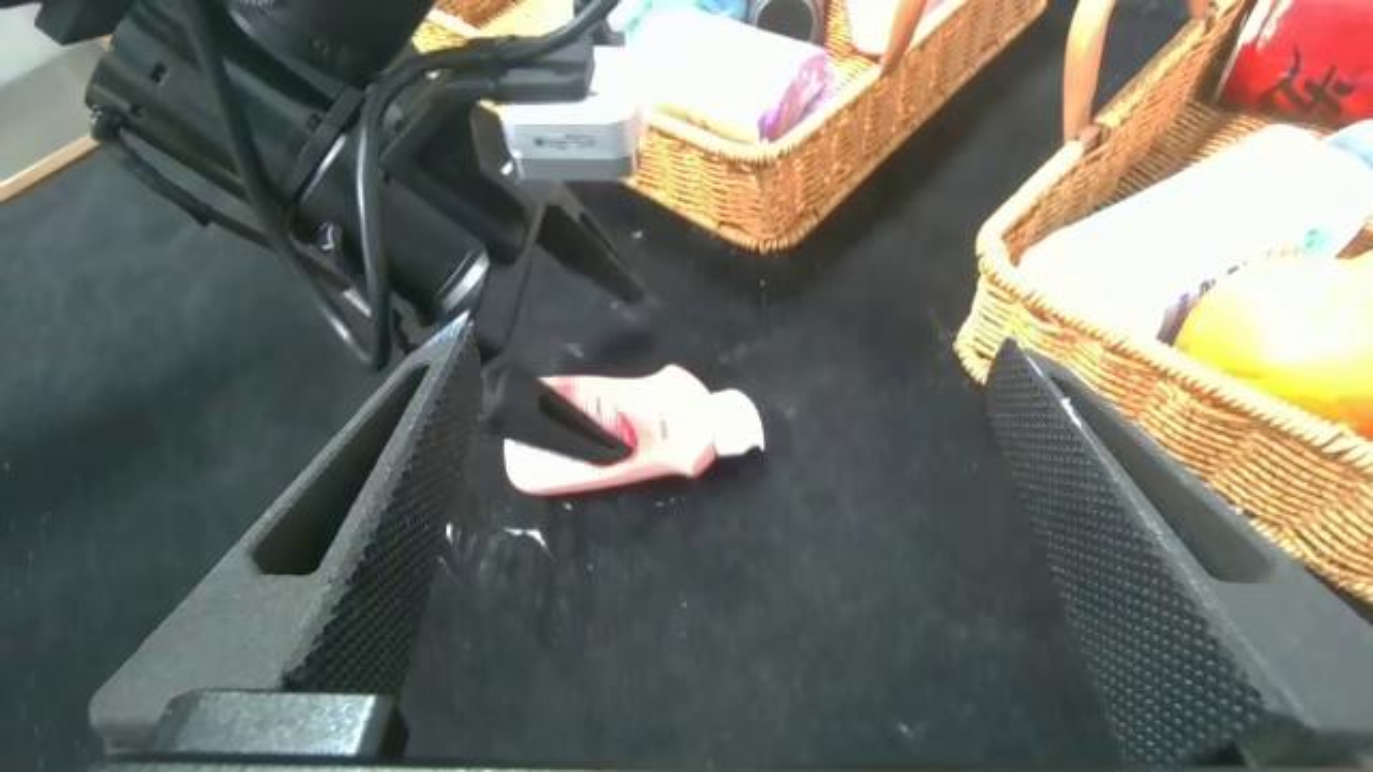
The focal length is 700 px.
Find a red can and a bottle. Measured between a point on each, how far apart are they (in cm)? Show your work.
Red can: pixel (1298, 73), depth ≈ 33.9 cm
Bottle: pixel (683, 425), depth ≈ 30.9 cm
Gap across the image ≈ 34.8 cm
Depth gap = 33.9 − 30.9 = 3.0 cm
Total distance = √(gap across the image² + depth gap²) = √(34.8² + 3.0²) = 34.9 cm
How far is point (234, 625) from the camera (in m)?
0.073
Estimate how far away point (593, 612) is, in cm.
29.5
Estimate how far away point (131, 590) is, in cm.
34.6
